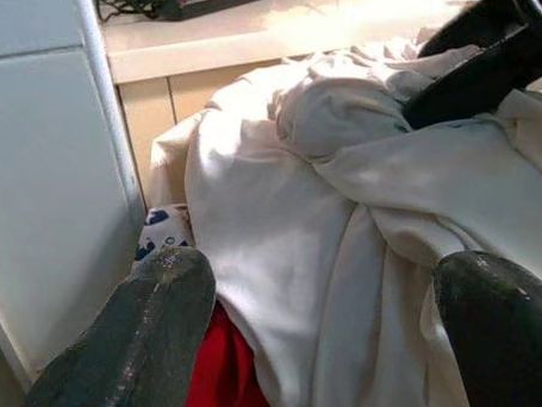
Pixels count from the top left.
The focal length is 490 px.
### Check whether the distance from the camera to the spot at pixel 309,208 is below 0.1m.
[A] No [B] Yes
[A]

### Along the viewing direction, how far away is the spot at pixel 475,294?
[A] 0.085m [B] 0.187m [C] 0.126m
[A]

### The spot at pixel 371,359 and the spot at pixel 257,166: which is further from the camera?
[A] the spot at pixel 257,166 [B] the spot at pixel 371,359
[A]

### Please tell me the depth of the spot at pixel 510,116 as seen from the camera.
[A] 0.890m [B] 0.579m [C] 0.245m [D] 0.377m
[C]

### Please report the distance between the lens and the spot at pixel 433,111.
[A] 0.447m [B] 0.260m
[B]

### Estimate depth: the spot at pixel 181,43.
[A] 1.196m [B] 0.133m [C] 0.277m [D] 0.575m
[D]

